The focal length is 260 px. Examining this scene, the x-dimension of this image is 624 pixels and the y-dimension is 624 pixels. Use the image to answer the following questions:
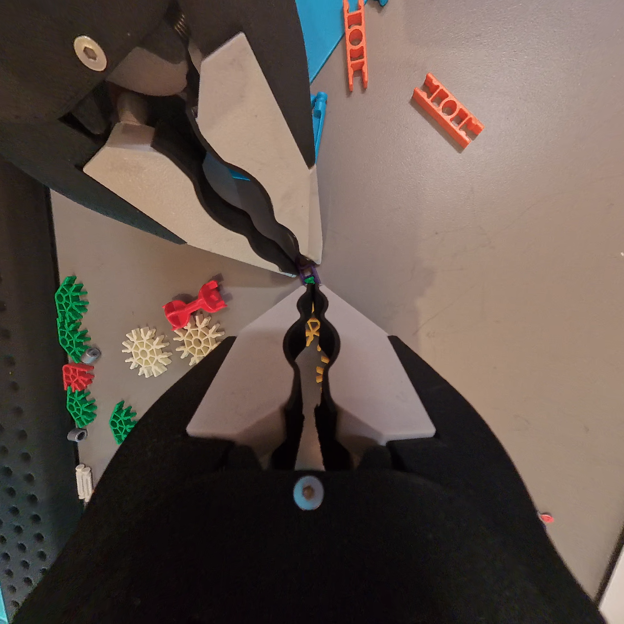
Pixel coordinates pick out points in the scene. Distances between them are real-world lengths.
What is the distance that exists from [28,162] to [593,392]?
26.4cm

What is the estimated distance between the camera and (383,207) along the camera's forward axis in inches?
5.76

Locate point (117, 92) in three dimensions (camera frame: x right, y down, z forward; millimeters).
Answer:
(-64, -73, 87)

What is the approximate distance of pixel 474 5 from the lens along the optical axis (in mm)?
121

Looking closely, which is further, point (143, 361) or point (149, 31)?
point (143, 361)

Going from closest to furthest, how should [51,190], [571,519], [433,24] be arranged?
[433,24], [571,519], [51,190]

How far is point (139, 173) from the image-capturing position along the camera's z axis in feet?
0.287

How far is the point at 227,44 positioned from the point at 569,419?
0.226 meters

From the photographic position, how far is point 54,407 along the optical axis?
0.702ft

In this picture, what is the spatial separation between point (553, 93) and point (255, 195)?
15.4cm

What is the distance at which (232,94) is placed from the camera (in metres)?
0.074

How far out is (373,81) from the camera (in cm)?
13.5

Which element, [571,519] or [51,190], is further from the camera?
[51,190]

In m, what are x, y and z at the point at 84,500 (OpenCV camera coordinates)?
(-0.214, 0.178, 0.247)

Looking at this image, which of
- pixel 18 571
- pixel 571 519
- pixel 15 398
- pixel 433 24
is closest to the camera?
pixel 433 24

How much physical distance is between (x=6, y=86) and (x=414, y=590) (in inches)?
5.15

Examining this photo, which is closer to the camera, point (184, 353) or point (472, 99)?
point (472, 99)

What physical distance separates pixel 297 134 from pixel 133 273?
162 millimetres

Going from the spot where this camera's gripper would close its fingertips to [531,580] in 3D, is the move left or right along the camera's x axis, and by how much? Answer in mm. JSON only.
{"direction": "right", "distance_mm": 33}

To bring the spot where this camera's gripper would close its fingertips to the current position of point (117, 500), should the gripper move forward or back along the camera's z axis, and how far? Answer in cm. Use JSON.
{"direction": "back", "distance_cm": 10.1}

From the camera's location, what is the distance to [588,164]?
124 mm

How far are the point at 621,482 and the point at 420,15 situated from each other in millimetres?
271

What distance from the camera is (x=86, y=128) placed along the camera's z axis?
78mm

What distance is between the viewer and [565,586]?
1.66 inches

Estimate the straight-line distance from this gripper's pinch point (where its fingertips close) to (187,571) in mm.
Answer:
126

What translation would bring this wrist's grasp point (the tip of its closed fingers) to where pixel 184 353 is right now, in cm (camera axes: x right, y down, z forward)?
(-9.1, 4.4, 3.4)

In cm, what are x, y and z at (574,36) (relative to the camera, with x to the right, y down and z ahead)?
(11.6, -12.2, 11.6)
